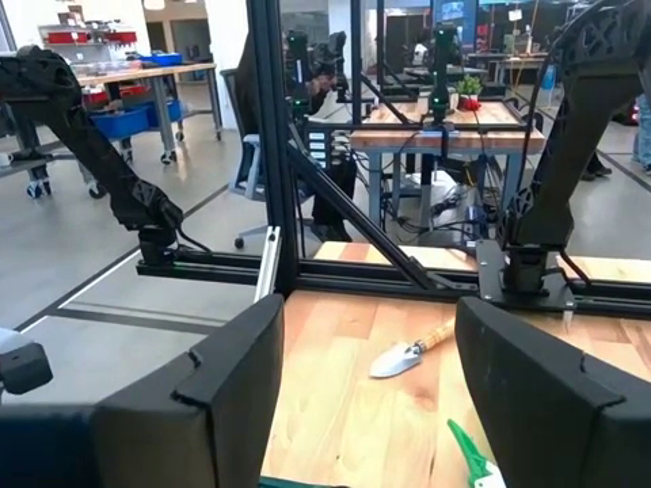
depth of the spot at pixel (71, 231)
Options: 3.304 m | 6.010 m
3.304 m
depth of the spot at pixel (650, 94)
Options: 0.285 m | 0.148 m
0.285 m
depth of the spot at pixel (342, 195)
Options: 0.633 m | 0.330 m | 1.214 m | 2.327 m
0.633 m
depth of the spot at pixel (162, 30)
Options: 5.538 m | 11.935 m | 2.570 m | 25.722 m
5.538 m
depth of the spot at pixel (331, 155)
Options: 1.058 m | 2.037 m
2.037 m
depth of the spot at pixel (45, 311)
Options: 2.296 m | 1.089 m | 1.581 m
2.296 m
